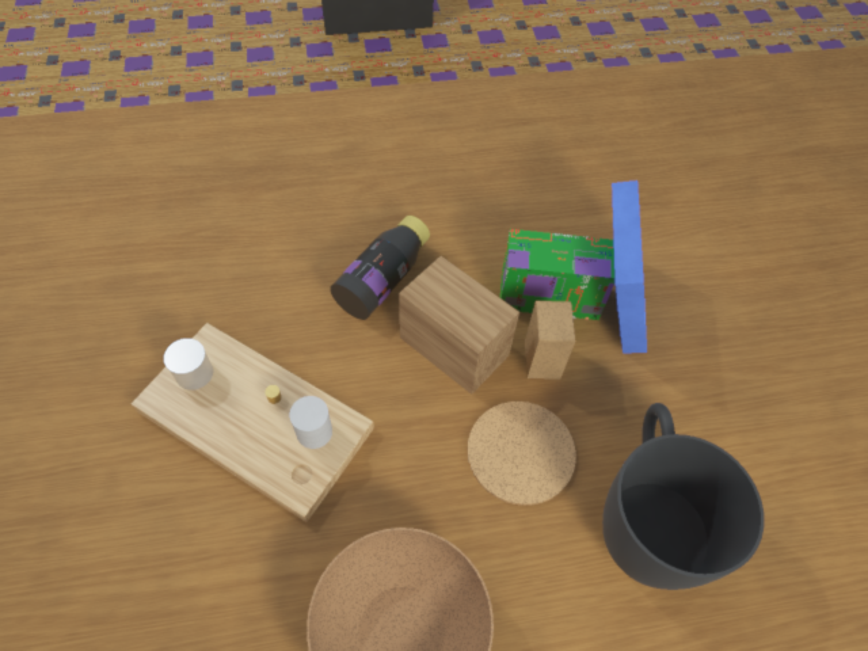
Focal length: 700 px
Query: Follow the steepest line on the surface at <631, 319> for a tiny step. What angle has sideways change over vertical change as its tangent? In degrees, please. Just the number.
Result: 0
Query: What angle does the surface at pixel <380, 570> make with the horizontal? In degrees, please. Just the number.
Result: 40
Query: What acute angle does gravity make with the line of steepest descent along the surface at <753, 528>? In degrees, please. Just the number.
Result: 2
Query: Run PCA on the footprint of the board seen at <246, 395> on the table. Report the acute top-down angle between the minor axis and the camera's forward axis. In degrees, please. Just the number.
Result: 31
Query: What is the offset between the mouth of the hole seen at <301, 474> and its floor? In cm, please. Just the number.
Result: 0.3
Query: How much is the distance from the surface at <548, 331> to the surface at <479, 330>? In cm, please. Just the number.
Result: 5.6
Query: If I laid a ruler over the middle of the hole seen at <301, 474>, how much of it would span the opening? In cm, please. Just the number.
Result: 1.6
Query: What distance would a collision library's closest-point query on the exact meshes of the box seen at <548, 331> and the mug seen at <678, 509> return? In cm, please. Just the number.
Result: 7.4
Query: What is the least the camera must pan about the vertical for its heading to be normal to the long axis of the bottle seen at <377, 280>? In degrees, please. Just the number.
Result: 56
